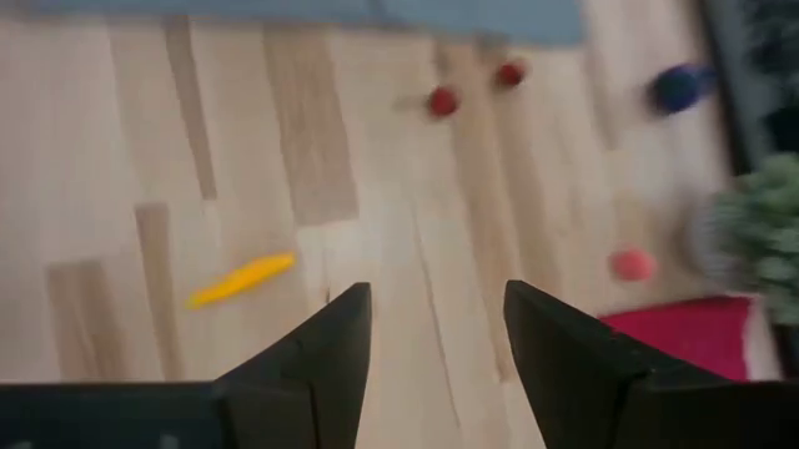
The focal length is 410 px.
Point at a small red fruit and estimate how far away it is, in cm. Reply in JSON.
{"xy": [442, 100], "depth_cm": 31.1}
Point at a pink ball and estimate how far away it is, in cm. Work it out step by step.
Position in the image: (633, 266)
Endpoints: (632, 250), (632, 281)
Size in pixels = 281 - 250 = 31 px
Actual size ≈ 3.0 cm
Depth = focal length * actual size / size in pixels = 410 * 3.0 / 31 = 39.7 cm
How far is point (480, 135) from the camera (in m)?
0.338
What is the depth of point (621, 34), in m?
0.439
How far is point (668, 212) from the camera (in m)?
0.432
